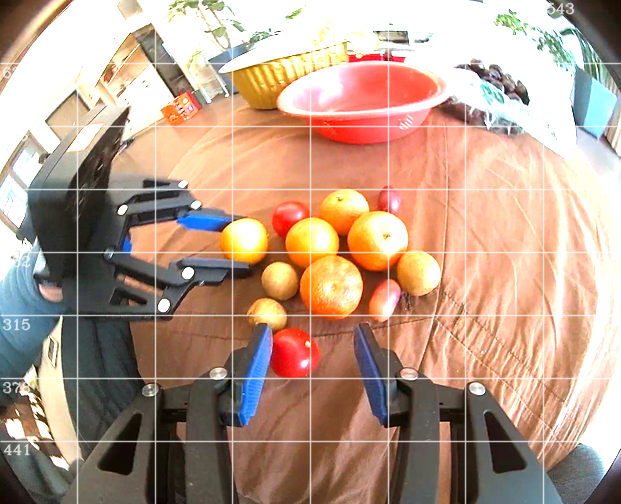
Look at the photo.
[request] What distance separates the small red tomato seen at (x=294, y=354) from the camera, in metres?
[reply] 0.123
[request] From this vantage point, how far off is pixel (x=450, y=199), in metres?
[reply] 0.166
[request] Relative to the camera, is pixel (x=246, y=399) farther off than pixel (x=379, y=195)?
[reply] no
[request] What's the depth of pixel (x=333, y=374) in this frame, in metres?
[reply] 0.134
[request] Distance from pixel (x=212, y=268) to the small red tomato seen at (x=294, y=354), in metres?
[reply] 0.081
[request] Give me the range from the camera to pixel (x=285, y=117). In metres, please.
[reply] 0.306
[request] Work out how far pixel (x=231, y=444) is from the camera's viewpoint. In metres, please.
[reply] 0.126
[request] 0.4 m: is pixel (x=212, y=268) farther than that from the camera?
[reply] no
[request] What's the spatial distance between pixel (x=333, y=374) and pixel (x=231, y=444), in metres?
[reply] 0.091
